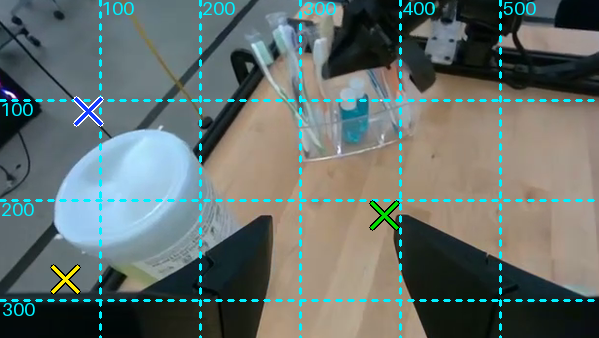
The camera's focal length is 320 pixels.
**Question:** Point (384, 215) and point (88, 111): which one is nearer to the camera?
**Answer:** Point (384, 215).

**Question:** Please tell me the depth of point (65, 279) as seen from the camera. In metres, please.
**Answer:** About 1.32 m.

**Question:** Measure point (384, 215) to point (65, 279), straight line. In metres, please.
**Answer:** About 1.48 m.

